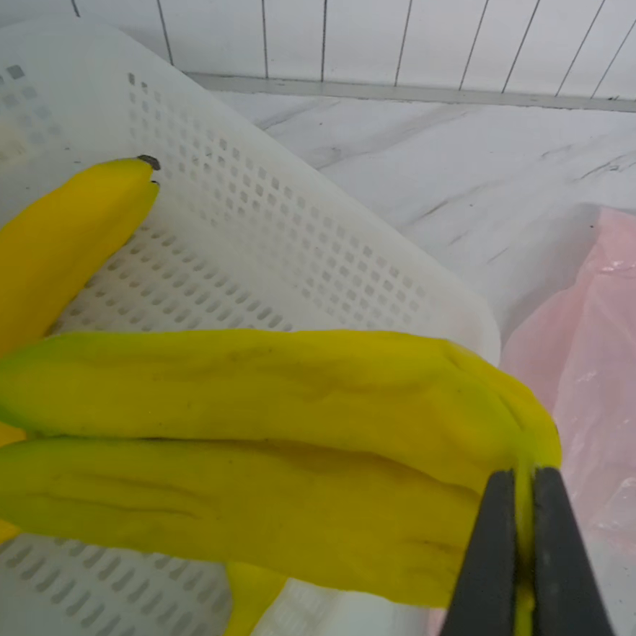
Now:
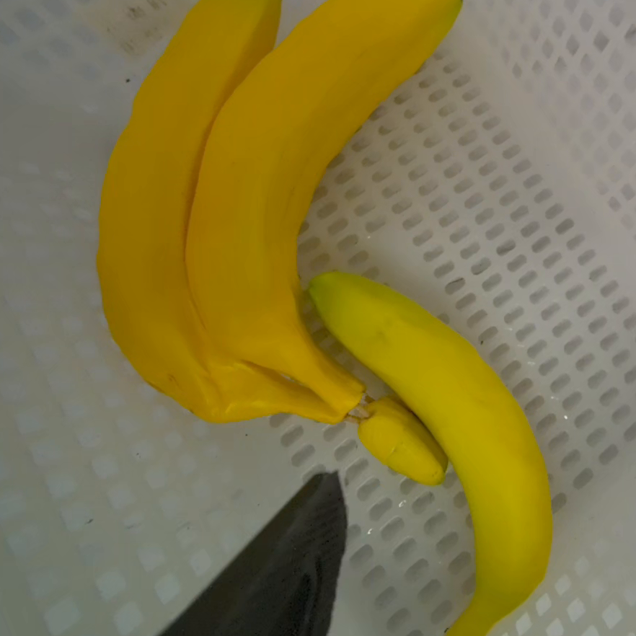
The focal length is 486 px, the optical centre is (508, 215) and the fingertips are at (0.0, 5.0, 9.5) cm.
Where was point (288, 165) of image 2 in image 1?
[5, 334]
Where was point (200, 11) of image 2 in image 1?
out of view
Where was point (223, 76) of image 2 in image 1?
out of view
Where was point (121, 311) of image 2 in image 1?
out of view
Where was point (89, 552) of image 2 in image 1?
out of view
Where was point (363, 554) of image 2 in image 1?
[128, 634]
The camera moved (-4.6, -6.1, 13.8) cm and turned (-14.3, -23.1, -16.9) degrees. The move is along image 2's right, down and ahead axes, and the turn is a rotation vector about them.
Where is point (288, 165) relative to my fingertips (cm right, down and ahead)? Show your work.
In image 1: (5, 334)
Lens distortion: small, but non-square pixels can throw off triangulation
Depth ≈ 17.9 cm
Right of the camera ≈ -8.2 cm
Down from the camera ≈ -1.7 cm
From the fingertips = (right, down, depth) - fingertips = (-8.2, -1.7, 17.9) - (0.0, 5.0, 9.5) = (-8.2, -6.7, 8.4) cm
Would the fingertips close on that exact spot? no
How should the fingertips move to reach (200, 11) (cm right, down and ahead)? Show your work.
In image 1: out of view, so can't triangulate
Depth ≈ 18.6 cm
Right of the camera ≈ -11.9 cm
Down from the camera ≈ -7.4 cm
From the fingertips = (right, down, depth) - fingertips = (-11.9, -7.4, 18.6) - (0.0, 5.0, 9.5) = (-11.9, -12.4, 9.1) cm
Would the fingertips close on that exact spot? no
